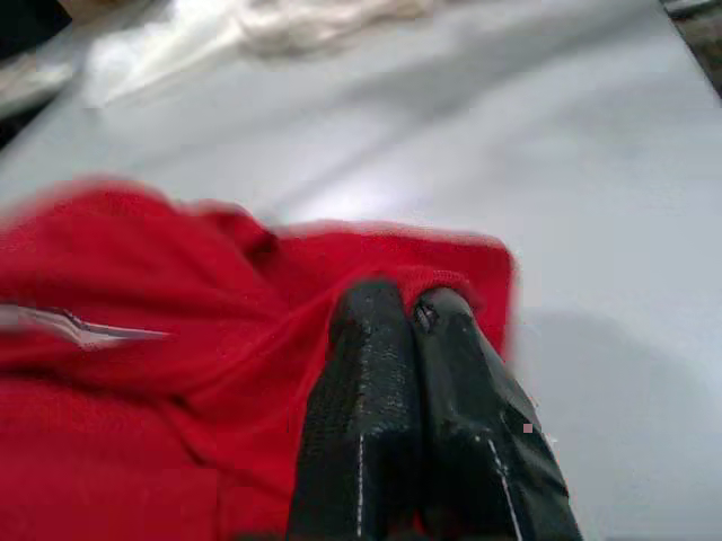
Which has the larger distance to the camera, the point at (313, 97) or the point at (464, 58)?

The point at (313, 97)

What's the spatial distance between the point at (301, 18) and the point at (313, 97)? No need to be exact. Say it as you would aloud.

Ten centimetres

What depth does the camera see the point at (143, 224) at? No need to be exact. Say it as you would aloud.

Nineteen centimetres

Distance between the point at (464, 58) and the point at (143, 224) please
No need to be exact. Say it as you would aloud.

Twenty-seven centimetres

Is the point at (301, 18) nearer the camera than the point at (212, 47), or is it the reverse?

The point at (301, 18)

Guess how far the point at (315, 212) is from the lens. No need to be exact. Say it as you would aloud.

Thirty centimetres

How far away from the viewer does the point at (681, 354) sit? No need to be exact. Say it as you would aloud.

Sixteen centimetres

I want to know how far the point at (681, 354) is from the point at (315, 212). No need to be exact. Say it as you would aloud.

Twenty-one centimetres

